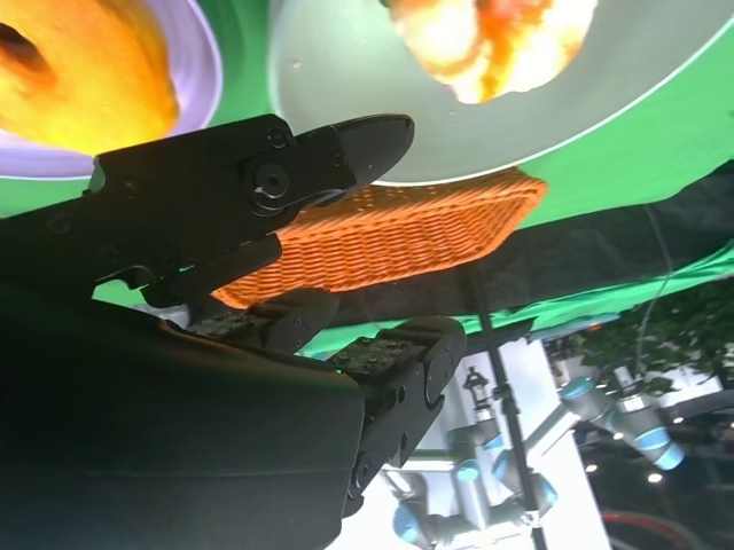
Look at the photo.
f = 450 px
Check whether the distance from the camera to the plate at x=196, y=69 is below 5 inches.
No
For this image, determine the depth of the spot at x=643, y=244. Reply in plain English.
It's roughly 38.5 inches from the lens.
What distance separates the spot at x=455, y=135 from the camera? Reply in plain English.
10.8 inches or so.
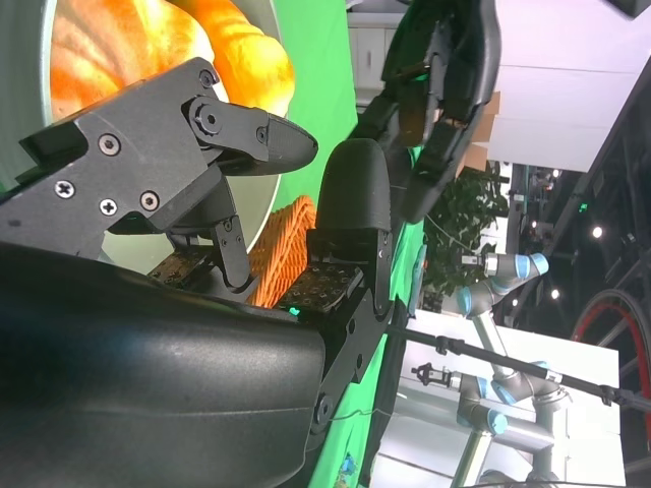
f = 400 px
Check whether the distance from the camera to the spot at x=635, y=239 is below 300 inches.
Yes
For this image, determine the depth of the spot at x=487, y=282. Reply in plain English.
It's roughly 55.2 inches from the lens.
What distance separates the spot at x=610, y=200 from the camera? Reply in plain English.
158.7 inches or so.
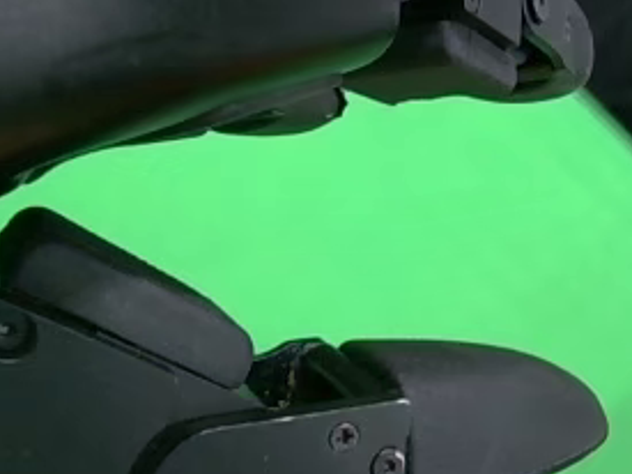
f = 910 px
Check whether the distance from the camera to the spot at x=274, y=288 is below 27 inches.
Yes
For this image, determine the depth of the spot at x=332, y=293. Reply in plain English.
It's roughly 13.8 inches from the lens.
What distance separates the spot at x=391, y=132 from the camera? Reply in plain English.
17.2 inches or so.
